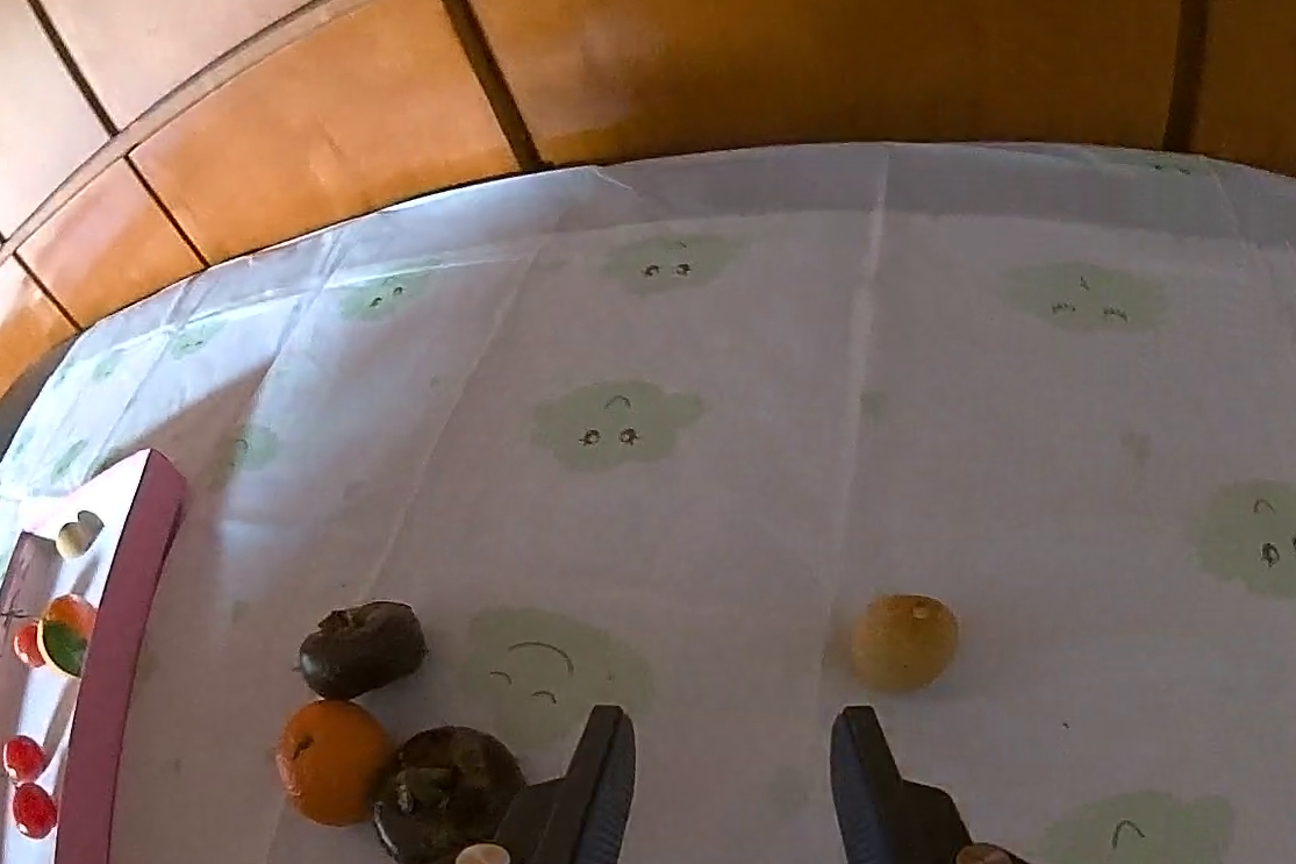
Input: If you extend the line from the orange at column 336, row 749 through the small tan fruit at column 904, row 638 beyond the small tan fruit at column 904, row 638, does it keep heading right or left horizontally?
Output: right
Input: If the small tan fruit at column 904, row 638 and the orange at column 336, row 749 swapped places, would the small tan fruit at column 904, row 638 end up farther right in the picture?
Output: no
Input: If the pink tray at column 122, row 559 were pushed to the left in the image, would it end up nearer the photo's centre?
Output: no
